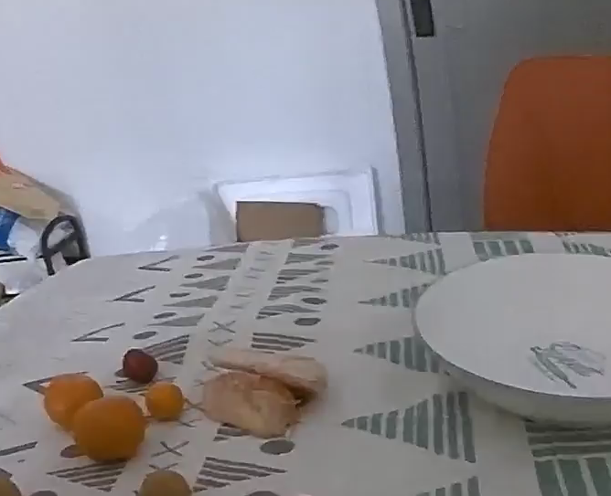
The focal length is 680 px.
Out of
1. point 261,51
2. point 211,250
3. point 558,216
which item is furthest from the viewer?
point 261,51

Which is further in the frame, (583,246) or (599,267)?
(583,246)

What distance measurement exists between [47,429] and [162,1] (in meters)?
1.682

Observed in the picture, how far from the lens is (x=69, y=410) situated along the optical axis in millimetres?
399

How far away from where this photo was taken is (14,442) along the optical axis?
40.2 centimetres

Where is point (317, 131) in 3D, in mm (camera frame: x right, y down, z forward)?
(40, -328, 1900)

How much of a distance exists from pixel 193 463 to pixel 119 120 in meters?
1.784

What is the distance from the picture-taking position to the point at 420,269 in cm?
59.1

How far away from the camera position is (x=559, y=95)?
863mm

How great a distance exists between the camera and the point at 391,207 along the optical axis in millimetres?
1930

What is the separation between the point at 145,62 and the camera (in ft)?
6.323

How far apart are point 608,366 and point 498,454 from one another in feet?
0.373

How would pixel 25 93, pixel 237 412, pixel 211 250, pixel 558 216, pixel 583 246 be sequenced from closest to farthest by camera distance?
pixel 237 412, pixel 583 246, pixel 211 250, pixel 558 216, pixel 25 93

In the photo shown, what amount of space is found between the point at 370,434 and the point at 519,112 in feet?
2.013

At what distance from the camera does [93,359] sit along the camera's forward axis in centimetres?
50.3

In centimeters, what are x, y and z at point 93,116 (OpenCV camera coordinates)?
(-63.2, -42.0, 201.2)

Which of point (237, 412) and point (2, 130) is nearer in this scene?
point (237, 412)

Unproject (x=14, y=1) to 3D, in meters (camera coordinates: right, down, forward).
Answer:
(-0.868, -0.816, 1.925)

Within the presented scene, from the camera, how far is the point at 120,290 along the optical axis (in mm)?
653

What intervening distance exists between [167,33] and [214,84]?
0.670ft

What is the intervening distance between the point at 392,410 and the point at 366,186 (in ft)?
5.048

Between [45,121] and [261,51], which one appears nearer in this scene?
[261,51]

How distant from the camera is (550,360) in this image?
41.8 cm
